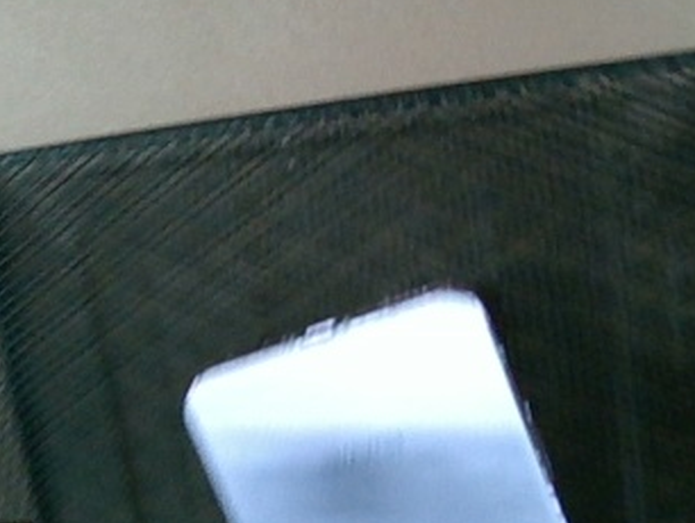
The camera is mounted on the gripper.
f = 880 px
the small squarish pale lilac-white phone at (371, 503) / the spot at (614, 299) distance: 0.101 m
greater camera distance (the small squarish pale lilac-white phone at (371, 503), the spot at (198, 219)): the spot at (198, 219)
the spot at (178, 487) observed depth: 0.298 m
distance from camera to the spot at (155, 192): 0.280 m
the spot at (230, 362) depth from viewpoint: 0.286 m
